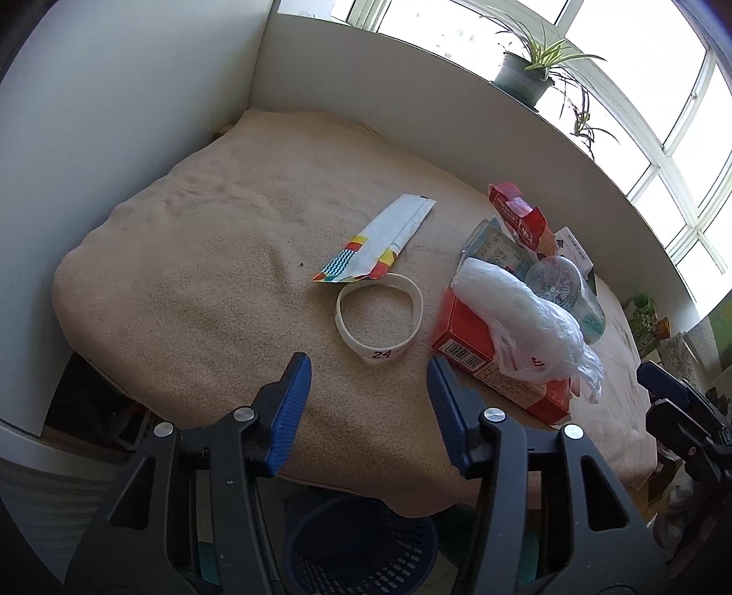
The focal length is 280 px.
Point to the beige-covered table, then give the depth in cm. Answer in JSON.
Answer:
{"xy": [206, 256], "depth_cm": 19.0}

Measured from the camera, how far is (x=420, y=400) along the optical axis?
0.551 feet

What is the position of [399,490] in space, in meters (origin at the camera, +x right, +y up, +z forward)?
(0.021, -0.134, 0.153)

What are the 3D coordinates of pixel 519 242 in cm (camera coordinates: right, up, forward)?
(14.3, 4.5, 23.6)

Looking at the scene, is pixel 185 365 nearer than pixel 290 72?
Yes

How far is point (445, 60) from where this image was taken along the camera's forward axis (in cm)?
32.1

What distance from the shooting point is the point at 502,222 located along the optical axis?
0.249m

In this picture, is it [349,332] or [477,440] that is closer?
[477,440]

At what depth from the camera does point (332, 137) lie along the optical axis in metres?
0.368

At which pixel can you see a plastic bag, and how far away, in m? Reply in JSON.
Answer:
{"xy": [526, 316], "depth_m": 0.135}

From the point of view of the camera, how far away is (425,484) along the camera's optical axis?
0.144 m

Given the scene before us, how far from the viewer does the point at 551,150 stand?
0.381 meters

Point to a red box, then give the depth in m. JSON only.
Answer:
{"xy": [491, 365], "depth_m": 0.168}

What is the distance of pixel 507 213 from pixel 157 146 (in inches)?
16.01

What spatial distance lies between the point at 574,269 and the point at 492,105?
1.132 feet

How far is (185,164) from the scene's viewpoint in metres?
0.260

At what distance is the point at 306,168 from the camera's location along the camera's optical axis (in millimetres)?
297

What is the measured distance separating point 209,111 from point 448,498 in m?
0.535

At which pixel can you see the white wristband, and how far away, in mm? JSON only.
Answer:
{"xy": [379, 316], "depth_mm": 200}

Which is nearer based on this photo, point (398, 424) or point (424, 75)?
point (398, 424)

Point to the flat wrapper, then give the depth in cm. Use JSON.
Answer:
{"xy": [380, 240], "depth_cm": 23.5}

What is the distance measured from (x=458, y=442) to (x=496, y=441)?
0.038 feet
